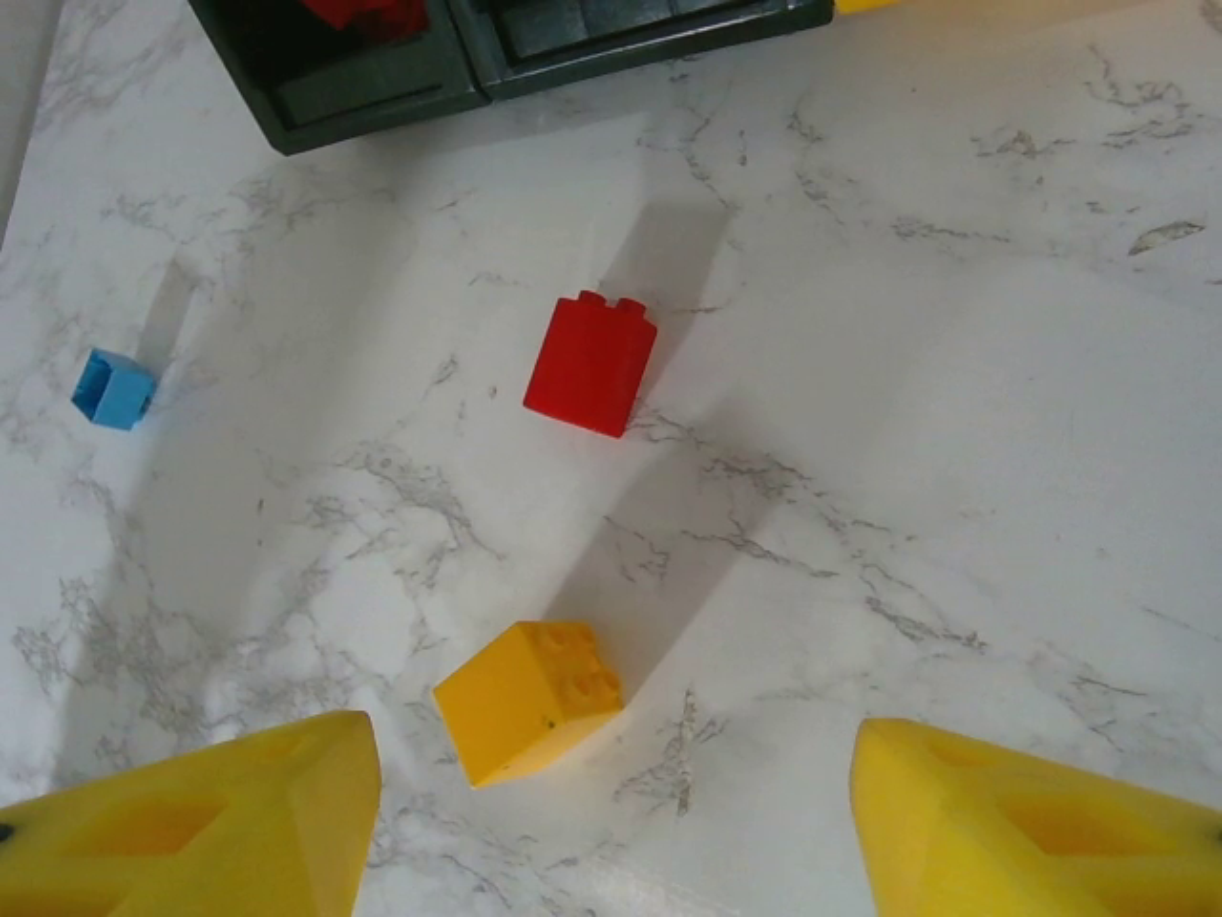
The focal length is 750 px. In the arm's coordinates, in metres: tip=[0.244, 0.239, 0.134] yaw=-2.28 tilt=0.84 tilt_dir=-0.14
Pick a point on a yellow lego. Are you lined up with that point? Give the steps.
Yellow lego: pixel (537, 688)
Going straight down, the gripper lands at: (857, 702)
Offset right in the image ~ -0.078 m
Offset up in the image ~ 0.003 m
Image right, in the arm's axes = (cos(yaw), sin(yaw)) = (cos(-2.28), sin(-2.28)) = (-0.651, -0.759)
Image up, in the arm's axes = (-sin(yaw), cos(yaw)) = (0.759, -0.651)
Move = offset right * image right + offset up * image up = -0.078 * (-0.651, -0.759) + 0.003 * (0.759, -0.651) = (0.053, 0.057) m
Target = tip + move = (0.244, 0.239) + (0.053, 0.057) = (0.297, 0.296) m
Distance to move = sqrt(0.053**2 + 0.057**2) = 0.078 m
Lined up (within 0.02 m)? 0.078 >= 0.02, so no
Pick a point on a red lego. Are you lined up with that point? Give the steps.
Red lego: pixel (587, 377)
Going straight down, the gripper lands at: (857, 702)
Offset right in the image ~ -0.071 m
Offset up in the image ~ 0.096 m
Image right, in the arm's axes = (cos(yaw), sin(yaw)) = (cos(-2.28), sin(-2.28)) = (-0.651, -0.759)
Image up, in the arm's axes = (-sin(yaw), cos(yaw)) = (0.759, -0.651)
Move = offset right * image right + offset up * image up = -0.071 * (-0.651, -0.759) + 0.096 * (0.759, -0.651) = (0.119, -0.009) m
Target = tip + move = (0.244, 0.239) + (0.119, -0.009) = (0.363, 0.230) m
Distance to move = sqrt(0.119**2 + (-0.009)**2) = 0.119 m
Lined up (within 0.02 m)? 0.119 >= 0.02, so no
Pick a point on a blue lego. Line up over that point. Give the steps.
Blue lego: pixel (117, 386)
Going straight down, the gripper lands at: (857, 702)
Offset right in the image ~ -0.350 m
Offset up in the image ~ 0.141 m
Image right, in the arm's axes = (cos(yaw), sin(yaw)) = (cos(-2.28), sin(-2.28)) = (-0.651, -0.759)
Image up, in the arm's axes = (-sin(yaw), cos(yaw)) = (0.759, -0.651)
Move = offset right * image right + offset up * image up = -0.350 * (-0.651, -0.759) + 0.141 * (0.759, -0.651) = (0.335, 0.174) m
Target = tip + move = (0.244, 0.239) + (0.335, 0.174) = (0.579, 0.413) m
Distance to move = sqrt(0.335**2 + 0.174**2) = 0.377 m
Lined up already (within 0.02 m)? 0.377 >= 0.02, so no
